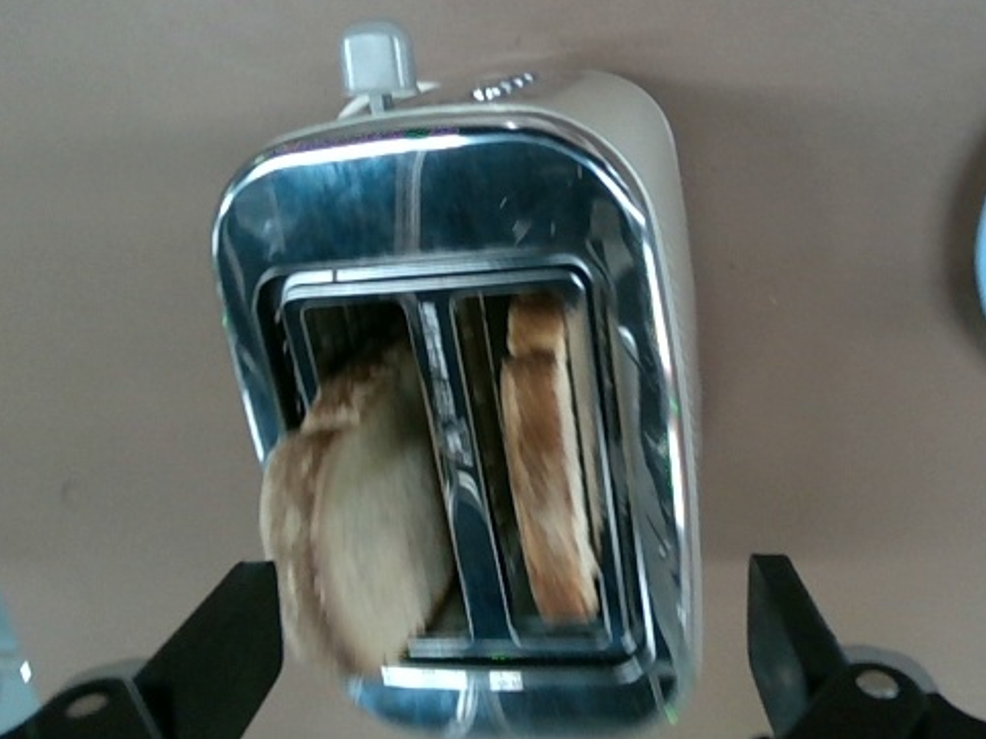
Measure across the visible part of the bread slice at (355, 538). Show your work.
Physical size ≈ 9.9 cm
Edges: (327, 380), (379, 667)
Size in the image = √((379 − 327)² + (667 − 380)²) = 292 px
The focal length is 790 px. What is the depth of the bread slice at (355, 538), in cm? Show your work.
Depth = focal length × physical size / size in the image = 790 × 9.9 / 292 = 26.8 cm
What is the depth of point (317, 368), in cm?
26.9
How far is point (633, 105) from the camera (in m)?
0.330
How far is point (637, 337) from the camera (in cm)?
25.0
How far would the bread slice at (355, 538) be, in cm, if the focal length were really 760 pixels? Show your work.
Depth = focal length × physical size / size in the image = 760 × 9.9 / 292 = 25.8 cm
